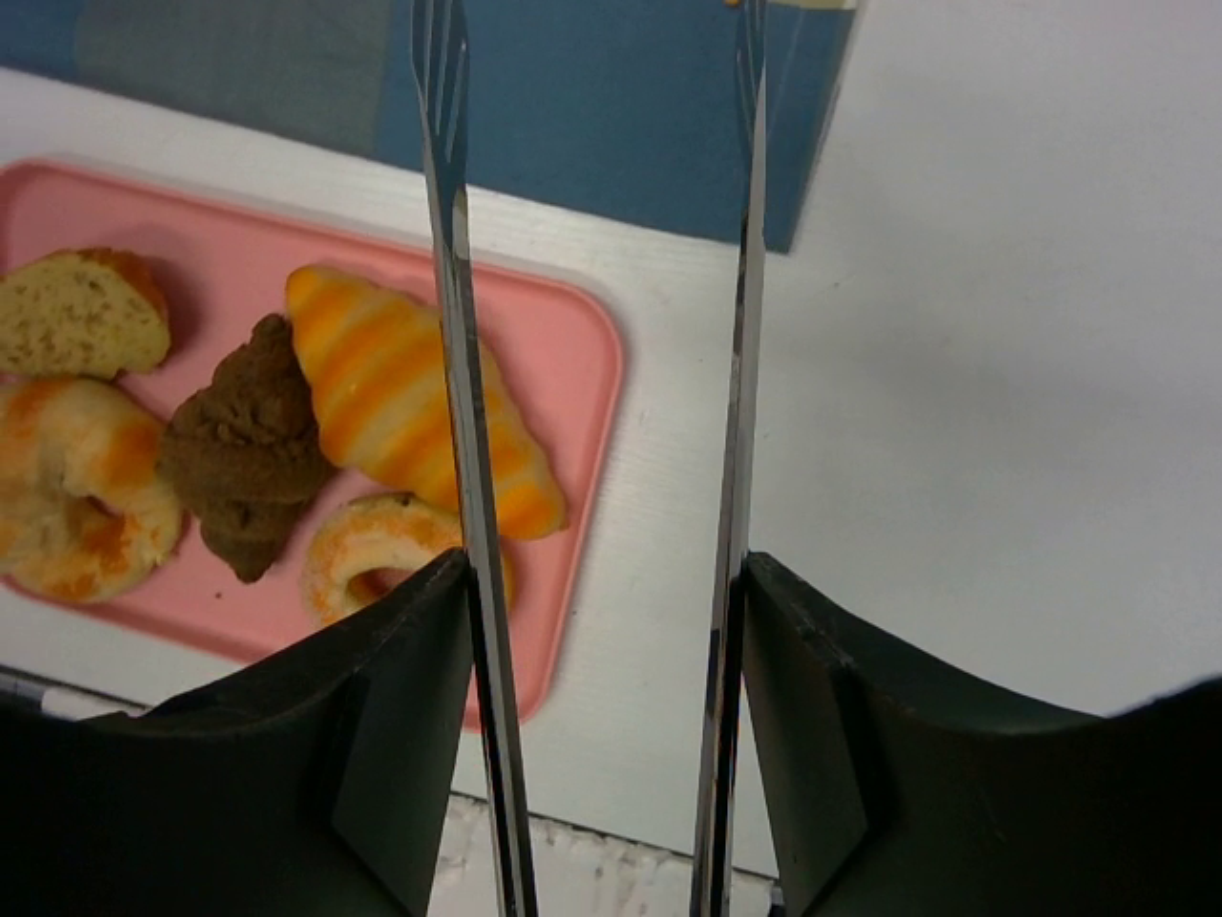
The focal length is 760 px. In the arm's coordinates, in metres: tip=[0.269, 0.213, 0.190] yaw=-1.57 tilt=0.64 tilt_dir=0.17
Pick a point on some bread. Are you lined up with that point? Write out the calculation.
Bread: at (83, 314)
Going straight down, the gripper lands at: (665, 406)
Gap right in the picture ≈ -0.252 m
Gap up in the picture ≈ 0.045 m
Picture right, in the arm's axes = (cos(yaw), sin(yaw)) = (cos(-1.57), sin(-1.57)) = (0.001, -1.000)
Picture up, in the arm's axes = (-sin(yaw), cos(yaw)) = (1.000, 0.001)
Move = gap right × picture right + gap up × picture up = -0.252 × (0.001, -1.000) + 0.045 × (1.000, 0.001) = (0.045, 0.252) m
New position = tip + move = (0.269, 0.213) + (0.045, 0.252) = (0.314, 0.465) m
Length of the move = √(0.045² + 0.252²) = 0.256 m
Lined up (within 0.02 m)? 0.256 ≥ 0.02, so no
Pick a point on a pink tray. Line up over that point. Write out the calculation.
Pink tray: at (222, 258)
Going straight down, the gripper lands at: (665, 406)
Gap right in the picture ≈ -0.201 m
Gap up in the picture ≈ 0.068 m
Picture right, in the arm's axes = (cos(yaw), sin(yaw)) = (cos(-1.57), sin(-1.57)) = (0.001, -1.000)
Picture up, in the arm's axes = (-sin(yaw), cos(yaw)) = (1.000, 0.001)
Move = gap right × picture right + gap up × picture up = -0.201 × (0.001, -1.000) + 0.068 × (1.000, 0.001) = (0.068, 0.201) m
New position = tip + move = (0.269, 0.213) + (0.068, 0.201) = (0.337, 0.414) m
Length of the move = √(0.068² + 0.201²) = 0.212 m
Lined up to begin with (within 0.02 m)? 0.212 ≥ 0.02, so no
